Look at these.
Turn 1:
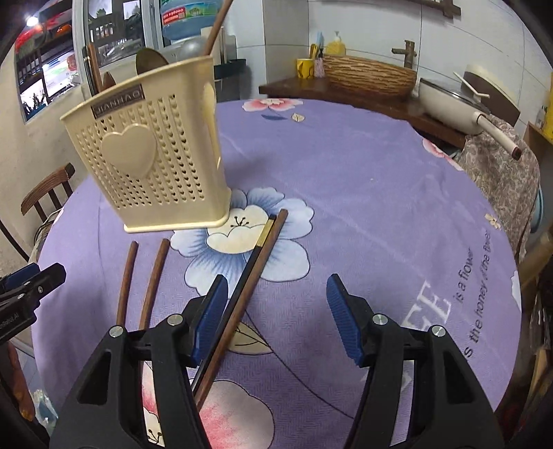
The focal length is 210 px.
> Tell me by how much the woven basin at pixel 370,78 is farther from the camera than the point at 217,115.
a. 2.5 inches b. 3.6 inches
b
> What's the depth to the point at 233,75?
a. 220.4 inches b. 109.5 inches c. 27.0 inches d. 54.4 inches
c
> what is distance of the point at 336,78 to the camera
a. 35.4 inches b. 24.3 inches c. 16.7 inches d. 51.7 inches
b
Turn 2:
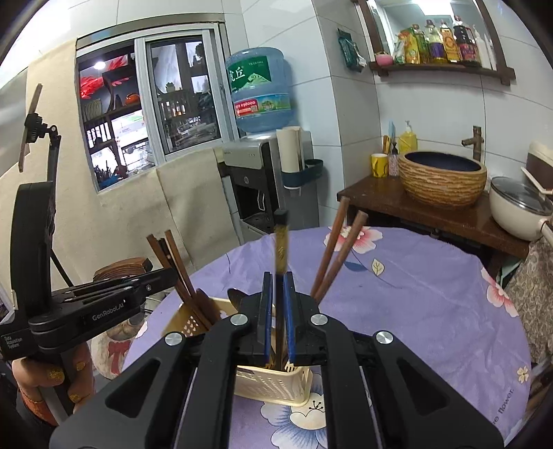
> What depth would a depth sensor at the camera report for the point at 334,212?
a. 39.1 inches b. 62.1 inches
a
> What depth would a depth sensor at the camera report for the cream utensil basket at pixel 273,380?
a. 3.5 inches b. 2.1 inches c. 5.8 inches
c
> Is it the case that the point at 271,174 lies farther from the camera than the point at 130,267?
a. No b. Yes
b
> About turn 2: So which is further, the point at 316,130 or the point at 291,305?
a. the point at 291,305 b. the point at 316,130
b
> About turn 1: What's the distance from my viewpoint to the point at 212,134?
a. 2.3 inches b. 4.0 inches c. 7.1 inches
c
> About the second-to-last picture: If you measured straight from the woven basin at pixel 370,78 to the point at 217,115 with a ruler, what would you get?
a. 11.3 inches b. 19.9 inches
b
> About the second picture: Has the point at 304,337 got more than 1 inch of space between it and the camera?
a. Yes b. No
a
